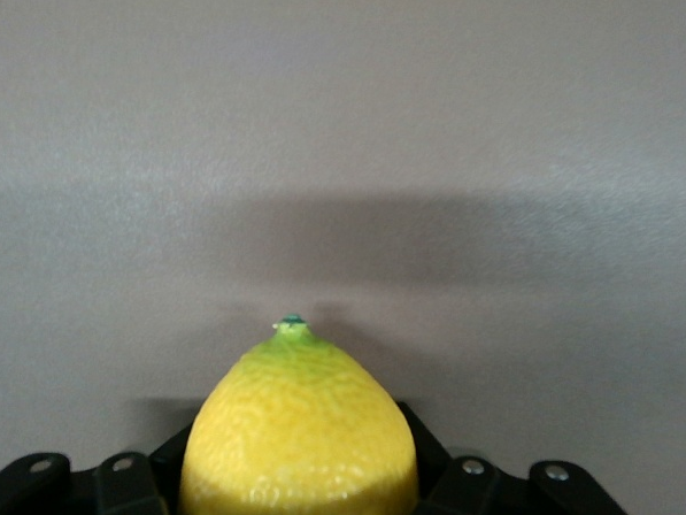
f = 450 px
Query: The lemon at [298, 439] — depth? Give it in cm.
Result: approx. 9.6 cm
Query: From the viewpoint of this shot, is the spot at pixel [209, 353] under 10 cm away? (Y/N)
Result: N
Query: Give me the range from the camera to the spot at pixel [660, 310]. Give it in cm.
Result: approx. 15.1 cm
Query: Camera-to-spot at pixel [545, 131] range? Give it in cm.
Result: approx. 14.4 cm
